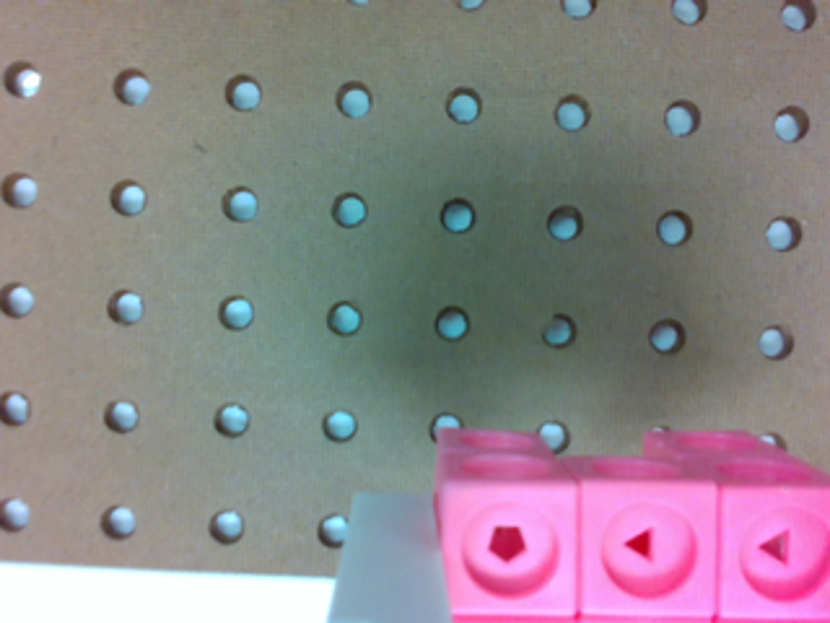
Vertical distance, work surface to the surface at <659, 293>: 0.0 centimetres
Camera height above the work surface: 18.3 centimetres
